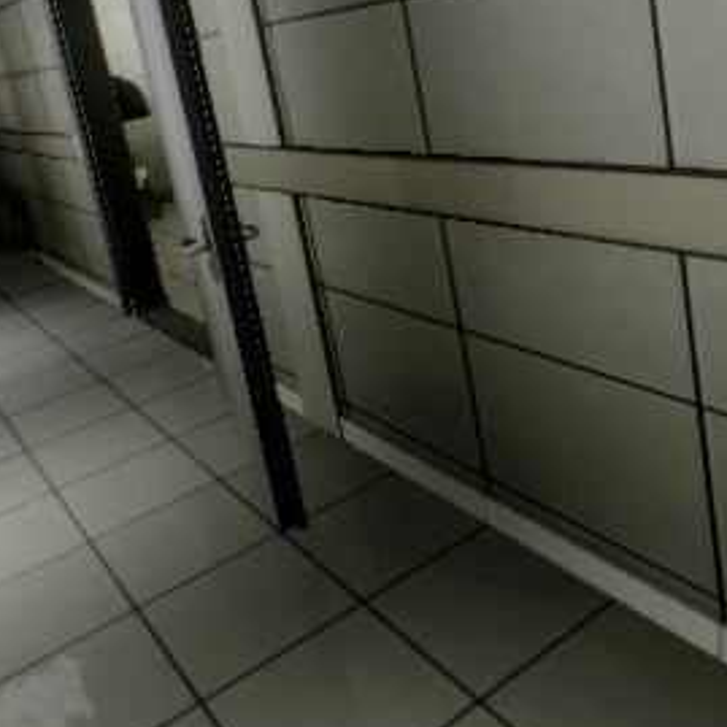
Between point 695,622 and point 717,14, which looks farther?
point 695,622

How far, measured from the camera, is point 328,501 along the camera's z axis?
313cm

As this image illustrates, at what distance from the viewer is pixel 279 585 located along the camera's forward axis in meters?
2.77

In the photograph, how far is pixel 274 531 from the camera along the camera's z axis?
3033 millimetres

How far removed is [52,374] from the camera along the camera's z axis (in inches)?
191

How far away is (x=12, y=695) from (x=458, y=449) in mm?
1427

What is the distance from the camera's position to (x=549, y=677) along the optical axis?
2.24m

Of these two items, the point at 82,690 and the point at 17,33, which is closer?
the point at 82,690

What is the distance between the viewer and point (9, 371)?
16.5 ft

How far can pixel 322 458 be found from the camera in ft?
11.2

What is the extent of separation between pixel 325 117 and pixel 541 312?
3.42 ft

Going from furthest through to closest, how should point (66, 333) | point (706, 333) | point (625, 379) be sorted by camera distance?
1. point (66, 333)
2. point (625, 379)
3. point (706, 333)

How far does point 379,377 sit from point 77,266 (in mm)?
4192

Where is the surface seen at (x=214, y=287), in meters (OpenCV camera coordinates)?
(-0.52, -0.28, 3.02)

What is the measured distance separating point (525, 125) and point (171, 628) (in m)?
1.75

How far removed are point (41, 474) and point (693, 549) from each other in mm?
2658

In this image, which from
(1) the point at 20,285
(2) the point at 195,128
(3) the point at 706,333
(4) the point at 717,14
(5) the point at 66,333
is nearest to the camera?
(4) the point at 717,14

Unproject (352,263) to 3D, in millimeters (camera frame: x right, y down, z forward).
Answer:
(-38, -365, 2988)

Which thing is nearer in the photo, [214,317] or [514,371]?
[514,371]

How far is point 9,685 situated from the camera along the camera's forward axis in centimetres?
260

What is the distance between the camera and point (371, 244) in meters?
2.83

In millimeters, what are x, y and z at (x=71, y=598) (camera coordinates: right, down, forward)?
(-917, 702, 2914)

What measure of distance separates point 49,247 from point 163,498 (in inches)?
178
